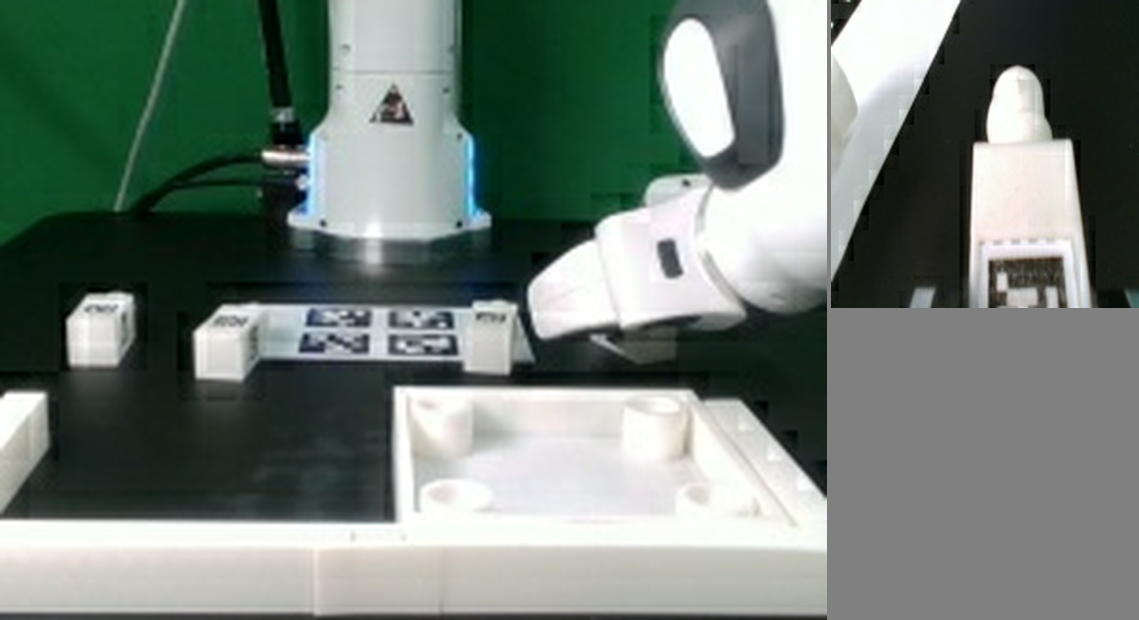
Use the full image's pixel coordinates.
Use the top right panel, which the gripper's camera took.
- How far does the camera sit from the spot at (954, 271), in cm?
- 10.9 cm
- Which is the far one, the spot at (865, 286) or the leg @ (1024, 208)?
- the spot at (865, 286)
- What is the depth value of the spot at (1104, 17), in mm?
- 159 mm
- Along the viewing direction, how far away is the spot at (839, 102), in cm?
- 11.4 cm
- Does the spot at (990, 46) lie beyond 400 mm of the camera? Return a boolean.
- false
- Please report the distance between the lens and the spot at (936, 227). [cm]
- 11.6 cm
